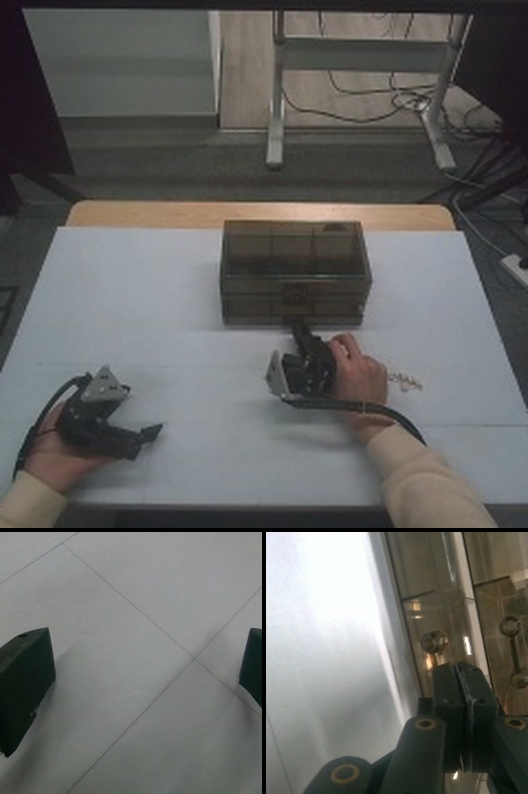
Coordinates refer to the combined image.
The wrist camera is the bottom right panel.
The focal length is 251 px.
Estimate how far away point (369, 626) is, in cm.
10.4
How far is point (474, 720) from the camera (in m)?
0.072
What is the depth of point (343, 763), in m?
0.052
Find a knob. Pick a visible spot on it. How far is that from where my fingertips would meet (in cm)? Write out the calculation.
Where the fingertips would meet: pixel (451, 683), depth ≈ 11.2 cm
Knob: pixel (434, 640), depth ≈ 10.3 cm
Forward = object depth - fingertip depth = 10.3 - 11.2 = -0.9 cm
Right of the fingertips ≈ -0.8 cm
Down from the fingertips ≈ -1.8 cm
Straight-line distance = √(forward² + right² + down²) = √((-0.9)² + (-0.8)² + (-1.8)²) = 2.2 cm
